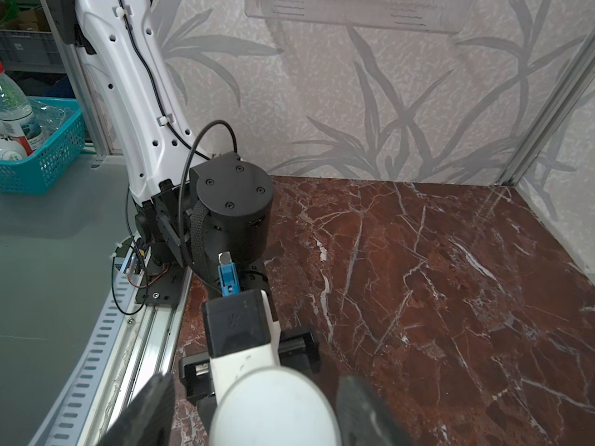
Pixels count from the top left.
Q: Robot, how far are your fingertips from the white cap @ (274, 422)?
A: 0.011 metres
